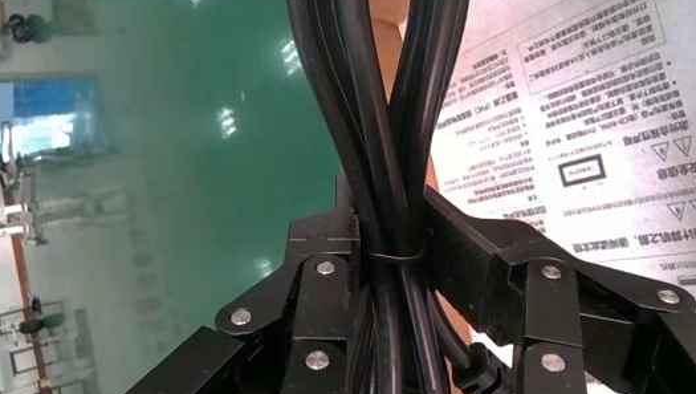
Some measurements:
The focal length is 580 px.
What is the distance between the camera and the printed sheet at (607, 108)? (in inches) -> 8.6 in.
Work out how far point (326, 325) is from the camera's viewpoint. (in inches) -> 4.1 in.
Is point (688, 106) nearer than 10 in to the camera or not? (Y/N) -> Y.
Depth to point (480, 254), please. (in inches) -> 5.0 in.
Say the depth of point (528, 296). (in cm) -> 10.9 cm.
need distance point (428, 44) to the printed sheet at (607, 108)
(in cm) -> 11.6 cm.
